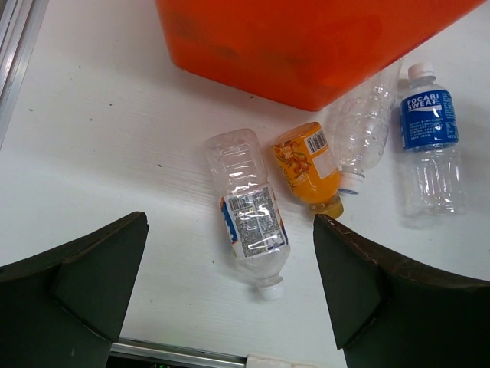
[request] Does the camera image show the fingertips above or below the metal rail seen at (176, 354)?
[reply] Above
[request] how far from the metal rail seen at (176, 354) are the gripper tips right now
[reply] 29.0 cm
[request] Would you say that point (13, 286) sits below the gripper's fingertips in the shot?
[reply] Yes
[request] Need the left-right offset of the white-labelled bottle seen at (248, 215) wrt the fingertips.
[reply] Right 1.5 cm
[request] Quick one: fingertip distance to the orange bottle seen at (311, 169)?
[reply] 21.2 cm
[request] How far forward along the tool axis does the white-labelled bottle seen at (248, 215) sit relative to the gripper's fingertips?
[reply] 10.1 cm
